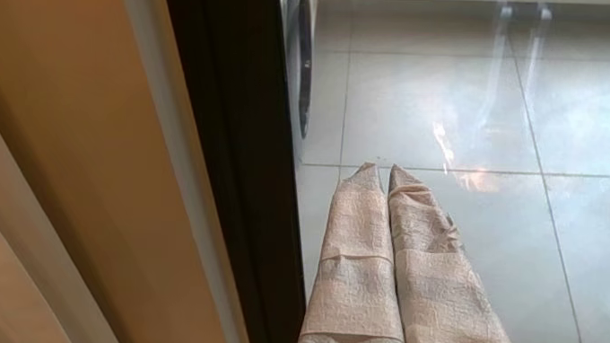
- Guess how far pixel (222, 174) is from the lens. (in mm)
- 761 millimeters
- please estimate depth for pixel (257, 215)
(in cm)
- 83 centimeters
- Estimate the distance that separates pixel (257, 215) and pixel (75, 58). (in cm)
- 35 centimeters
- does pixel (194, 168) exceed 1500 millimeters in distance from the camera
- no
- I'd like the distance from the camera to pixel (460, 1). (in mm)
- 2151 millimeters
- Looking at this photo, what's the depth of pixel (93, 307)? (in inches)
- 30 inches
